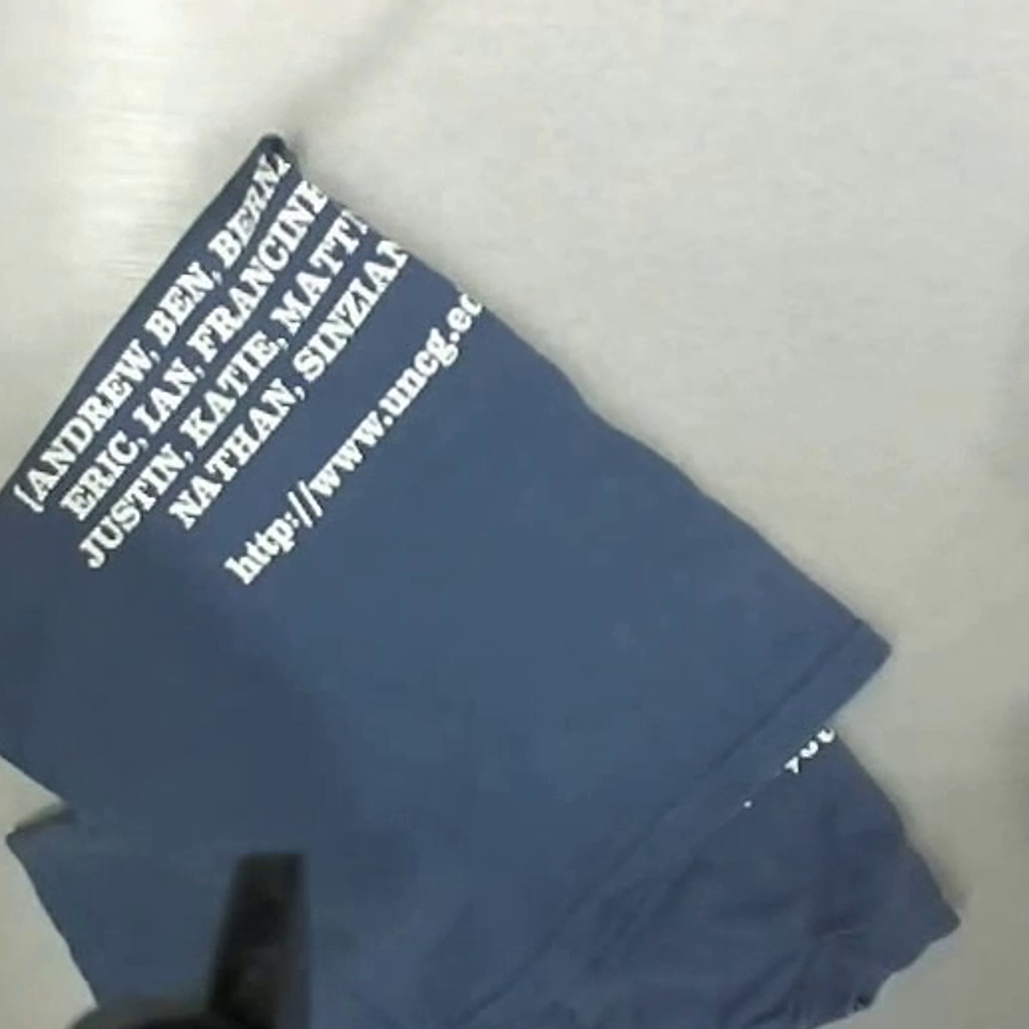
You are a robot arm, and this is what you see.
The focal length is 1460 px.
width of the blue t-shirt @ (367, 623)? 27.9 cm
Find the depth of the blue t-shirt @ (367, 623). 54.6 cm
